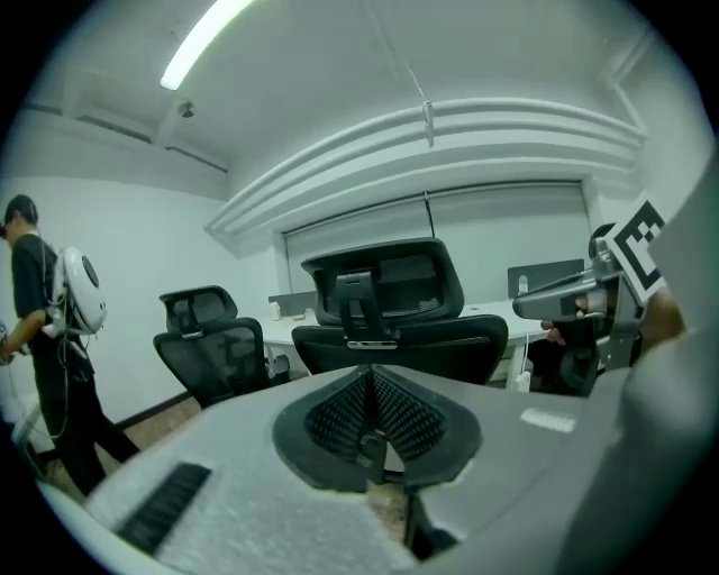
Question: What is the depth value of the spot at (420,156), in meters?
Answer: 1.121

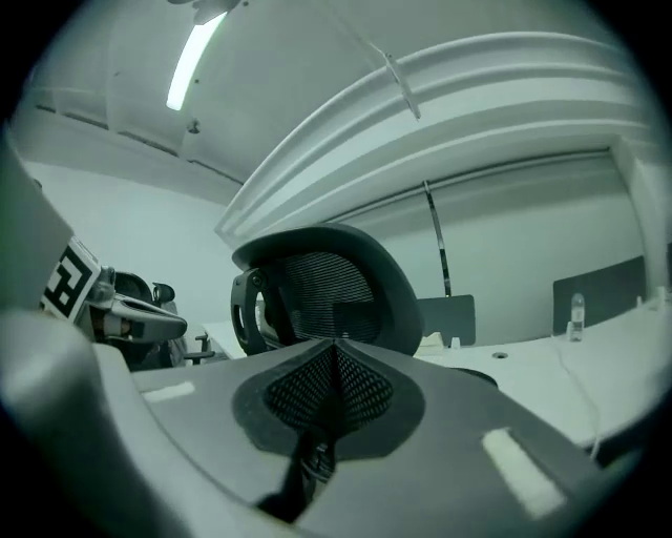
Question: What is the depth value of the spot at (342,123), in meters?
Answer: 1.303

